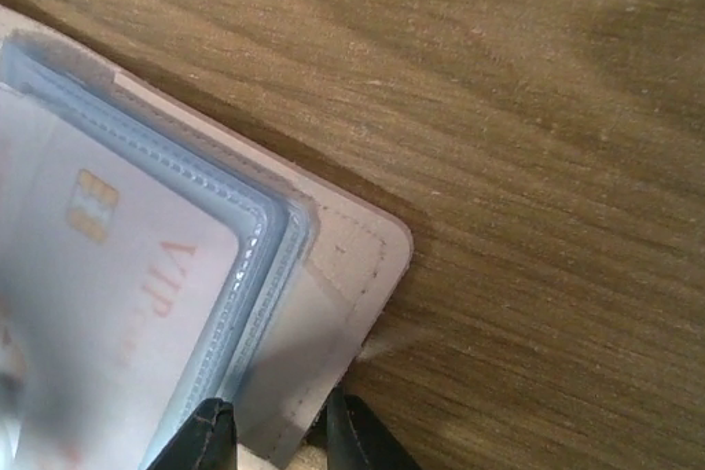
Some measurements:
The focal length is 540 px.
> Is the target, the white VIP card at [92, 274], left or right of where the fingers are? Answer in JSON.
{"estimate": "left"}
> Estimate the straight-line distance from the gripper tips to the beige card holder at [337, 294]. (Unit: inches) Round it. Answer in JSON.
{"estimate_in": 1}
